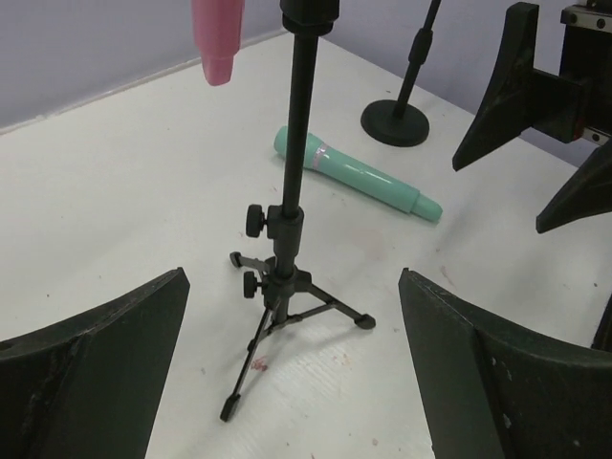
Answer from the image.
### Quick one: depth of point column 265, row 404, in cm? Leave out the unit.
31.9

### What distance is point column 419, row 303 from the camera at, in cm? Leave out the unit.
12.5

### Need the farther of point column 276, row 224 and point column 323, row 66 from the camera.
point column 323, row 66

